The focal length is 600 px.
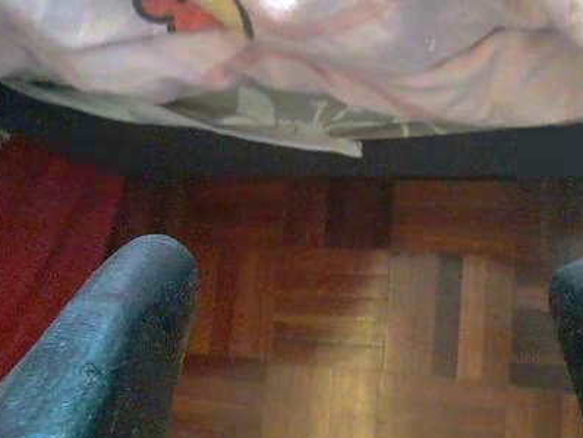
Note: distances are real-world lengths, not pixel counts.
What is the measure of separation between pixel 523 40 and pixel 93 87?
0.219 meters

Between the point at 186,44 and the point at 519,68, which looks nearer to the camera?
the point at 519,68

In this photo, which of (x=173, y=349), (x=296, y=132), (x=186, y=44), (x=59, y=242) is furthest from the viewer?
(x=59, y=242)

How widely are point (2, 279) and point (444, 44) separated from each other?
1.759ft

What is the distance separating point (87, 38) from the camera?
302 mm

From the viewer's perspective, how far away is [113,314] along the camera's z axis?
7.3 centimetres

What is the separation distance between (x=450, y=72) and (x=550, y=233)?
0.359 metres

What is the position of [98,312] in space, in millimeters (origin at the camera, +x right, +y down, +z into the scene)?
(-23, 11, 73)

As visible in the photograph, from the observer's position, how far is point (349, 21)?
246mm

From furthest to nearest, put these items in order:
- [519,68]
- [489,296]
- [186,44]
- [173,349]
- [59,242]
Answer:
[59,242] > [489,296] > [186,44] > [519,68] > [173,349]

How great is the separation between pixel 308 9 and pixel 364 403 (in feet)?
1.524

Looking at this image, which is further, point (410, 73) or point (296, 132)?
point (296, 132)

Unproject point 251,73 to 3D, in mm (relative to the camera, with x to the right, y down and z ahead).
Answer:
(-22, -78, 324)

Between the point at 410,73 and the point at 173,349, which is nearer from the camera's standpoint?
the point at 173,349

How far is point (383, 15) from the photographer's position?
24.0 centimetres

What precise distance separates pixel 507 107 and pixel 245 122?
0.699 ft

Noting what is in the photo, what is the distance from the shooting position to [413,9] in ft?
0.771

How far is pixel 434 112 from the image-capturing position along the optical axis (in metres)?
0.295

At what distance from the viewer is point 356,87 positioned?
1.009 feet

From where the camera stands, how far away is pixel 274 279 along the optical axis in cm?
67.7

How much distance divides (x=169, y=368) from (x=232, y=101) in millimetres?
367

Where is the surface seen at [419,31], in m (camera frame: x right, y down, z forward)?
(0.053, -0.078, 0.246)

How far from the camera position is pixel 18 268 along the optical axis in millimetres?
641
